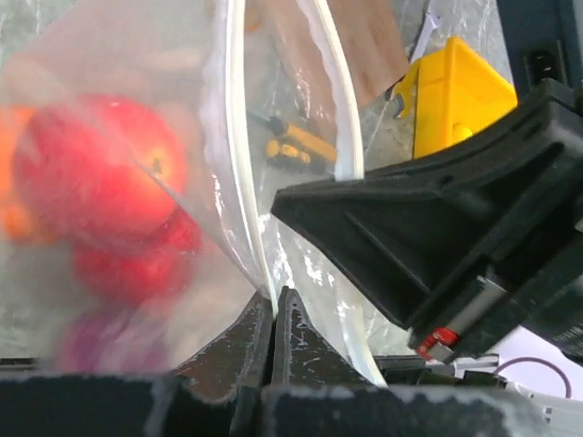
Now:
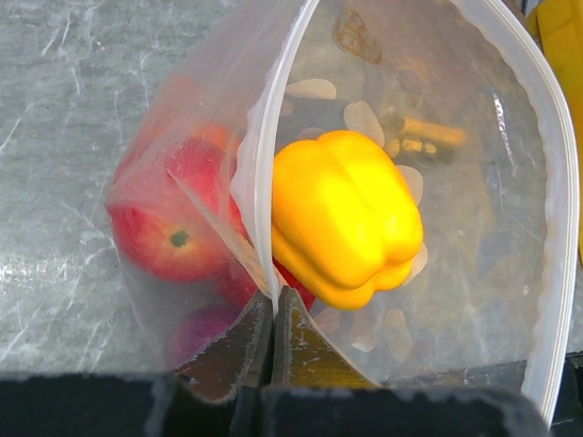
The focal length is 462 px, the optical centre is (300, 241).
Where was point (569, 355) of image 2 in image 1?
[377, 357]
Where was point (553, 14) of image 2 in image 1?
[431, 69]
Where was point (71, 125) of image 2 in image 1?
out of view
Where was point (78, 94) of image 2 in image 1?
out of view
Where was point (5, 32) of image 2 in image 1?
out of view
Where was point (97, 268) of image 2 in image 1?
out of view
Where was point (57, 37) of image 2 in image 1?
out of view
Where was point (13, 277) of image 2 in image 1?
out of view
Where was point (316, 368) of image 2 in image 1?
on the gripper
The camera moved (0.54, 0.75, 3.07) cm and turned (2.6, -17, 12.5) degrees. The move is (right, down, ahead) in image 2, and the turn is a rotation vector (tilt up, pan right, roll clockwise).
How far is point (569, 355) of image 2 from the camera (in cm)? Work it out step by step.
Same point in image 1: (377, 357)
Lens distortion: small
Without the rotation = (377, 357) rotated by (-2.6, 17, -12.5) degrees = (561, 356)
Disparity in x = 561 - 569 = -8 px, too small to triangulate
Depth ≈ 51.8 cm
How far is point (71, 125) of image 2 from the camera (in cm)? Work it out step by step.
Same point in image 1: out of view, so can't triangulate
Depth ≈ 31.7 cm
